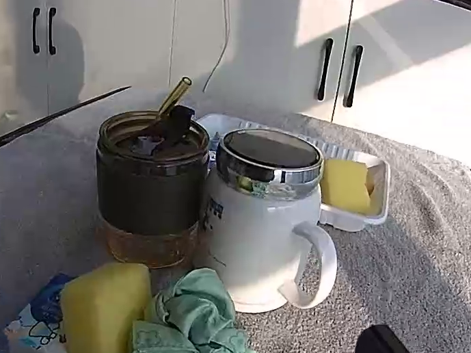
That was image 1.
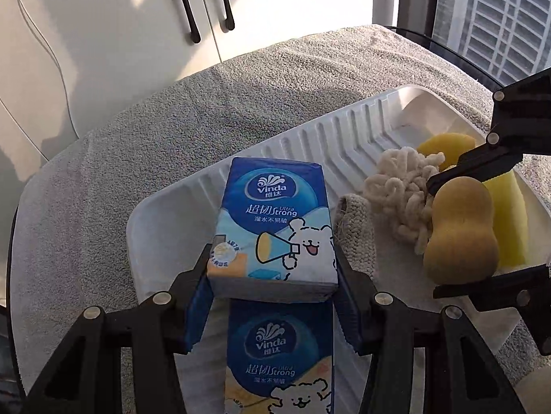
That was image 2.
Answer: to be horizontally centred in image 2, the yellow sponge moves left.
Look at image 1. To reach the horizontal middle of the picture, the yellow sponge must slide right.
